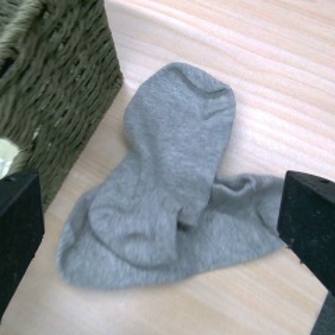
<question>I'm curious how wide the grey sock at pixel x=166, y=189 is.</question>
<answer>6.3 centimeters wide.</answer>
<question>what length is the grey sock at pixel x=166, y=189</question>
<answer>Estimated 14.8 centimeters.</answer>
